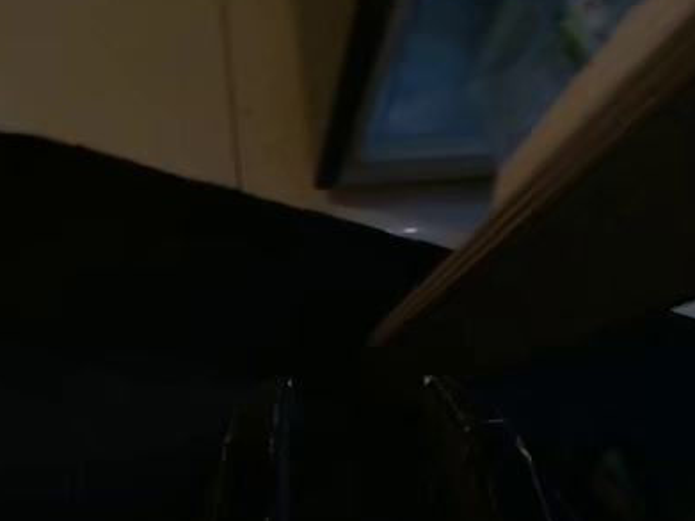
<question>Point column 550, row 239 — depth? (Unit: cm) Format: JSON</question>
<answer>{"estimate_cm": 29.1}</answer>
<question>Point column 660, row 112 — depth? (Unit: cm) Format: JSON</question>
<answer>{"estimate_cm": 21.5}</answer>
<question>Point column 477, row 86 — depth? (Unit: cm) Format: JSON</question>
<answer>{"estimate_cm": 66.3}</answer>
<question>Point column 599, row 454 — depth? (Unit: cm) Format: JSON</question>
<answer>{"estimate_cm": 68.1}</answer>
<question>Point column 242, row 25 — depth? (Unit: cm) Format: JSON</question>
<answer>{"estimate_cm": 83.2}</answer>
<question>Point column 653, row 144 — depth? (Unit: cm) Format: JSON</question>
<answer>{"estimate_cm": 22.5}</answer>
